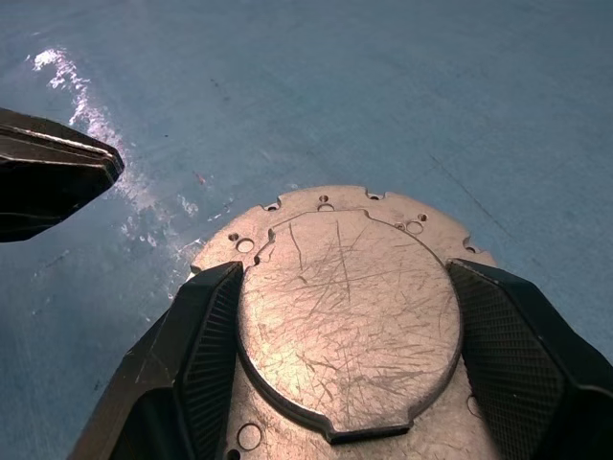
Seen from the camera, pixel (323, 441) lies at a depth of 77 mm.
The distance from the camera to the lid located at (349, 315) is 90 mm.
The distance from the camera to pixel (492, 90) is 225 mm.
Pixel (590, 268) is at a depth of 152 mm.
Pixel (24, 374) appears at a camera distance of 143 mm.
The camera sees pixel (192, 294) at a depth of 83 mm.
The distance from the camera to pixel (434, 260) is 100 mm.
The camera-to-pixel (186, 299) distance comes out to 82 mm.
